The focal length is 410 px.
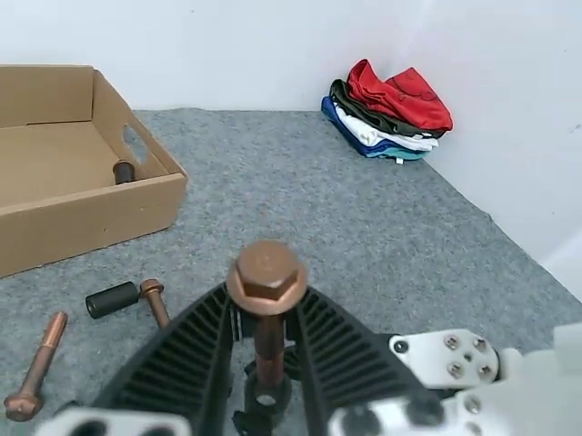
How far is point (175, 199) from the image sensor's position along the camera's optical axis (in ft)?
1.088

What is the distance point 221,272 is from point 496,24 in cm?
56.8

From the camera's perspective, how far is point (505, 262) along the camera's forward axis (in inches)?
22.15

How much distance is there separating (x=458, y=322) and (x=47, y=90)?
474mm

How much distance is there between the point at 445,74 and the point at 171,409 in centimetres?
71.8

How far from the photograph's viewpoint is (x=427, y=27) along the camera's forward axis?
68.9 centimetres

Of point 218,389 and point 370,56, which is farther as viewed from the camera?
point 370,56

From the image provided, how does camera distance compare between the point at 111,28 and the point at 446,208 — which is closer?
the point at 111,28

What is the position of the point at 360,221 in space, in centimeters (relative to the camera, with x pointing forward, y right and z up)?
(45.8, 8.7, -0.9)

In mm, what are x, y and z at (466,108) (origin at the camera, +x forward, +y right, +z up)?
(663, 293, 168)

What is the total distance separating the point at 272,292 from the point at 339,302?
0.284 metres

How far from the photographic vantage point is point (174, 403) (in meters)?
0.078

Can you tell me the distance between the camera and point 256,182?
1.333 feet

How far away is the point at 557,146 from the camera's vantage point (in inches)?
22.74

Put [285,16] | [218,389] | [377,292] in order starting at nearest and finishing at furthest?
[218,389]
[377,292]
[285,16]

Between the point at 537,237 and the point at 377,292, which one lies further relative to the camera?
the point at 537,237

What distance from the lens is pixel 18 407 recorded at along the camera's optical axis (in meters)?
0.216

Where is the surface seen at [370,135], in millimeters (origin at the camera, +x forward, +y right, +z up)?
(595, 127, 112)

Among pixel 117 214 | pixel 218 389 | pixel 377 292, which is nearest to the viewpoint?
pixel 218 389

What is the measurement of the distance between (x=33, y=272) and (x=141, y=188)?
89 millimetres

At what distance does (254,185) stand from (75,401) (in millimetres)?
232

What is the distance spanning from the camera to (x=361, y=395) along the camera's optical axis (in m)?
0.078

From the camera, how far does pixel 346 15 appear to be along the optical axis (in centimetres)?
60.6
